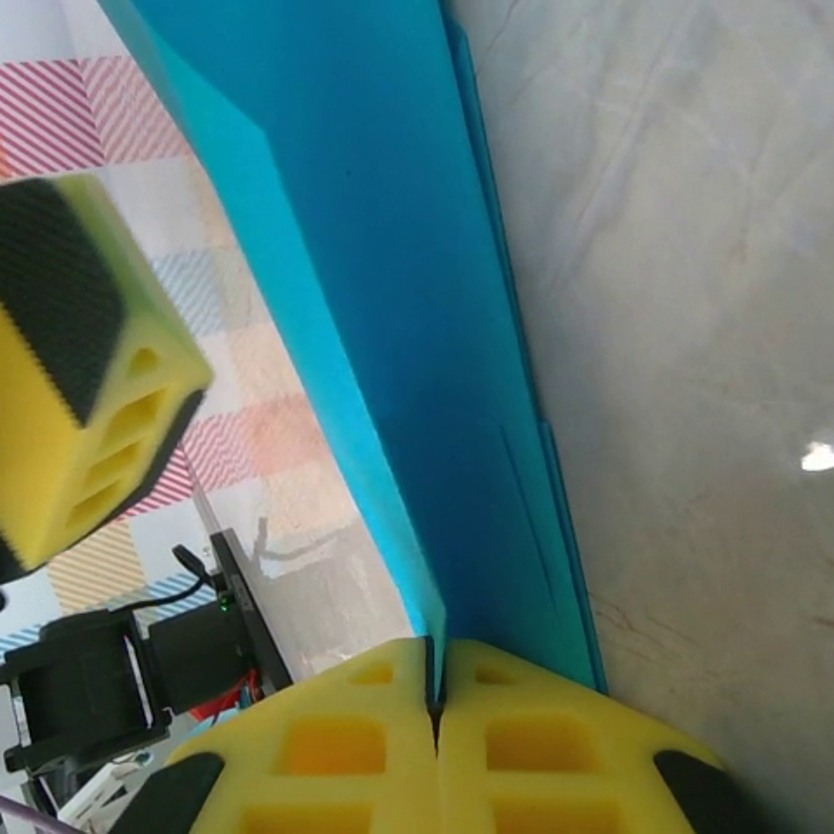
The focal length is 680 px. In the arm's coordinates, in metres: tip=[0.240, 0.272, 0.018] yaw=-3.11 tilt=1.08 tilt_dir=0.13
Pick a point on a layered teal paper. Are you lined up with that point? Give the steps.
Layered teal paper: at (327, 117)
Going straight down, the gripper lands at: (509, 643)
Offset right in the image: about -0.012 m
Offset up in the image: about 0.069 m
Image right, in the arm's axes = (cos(yaw), sin(yaw)) = (cos(-3.11), sin(-3.11)) = (-1.000, -0.032)
Image up, in the arm's axes = (-sin(yaw), cos(yaw)) = (0.032, -1.000)
Move = offset right * image right + offset up * image up = -0.012 * (-1.000, -0.032) + 0.069 * (0.032, -1.000) = (0.014, -0.069) m
New position = tip + move = (0.240, 0.272) + (0.014, -0.069) = (0.254, 0.203) m
Length of the move = sqrt(0.014^2 + (-0.069)^2) = 0.070 m
Lined up (within 0.02 m)? 0.070 >= 0.02, so no
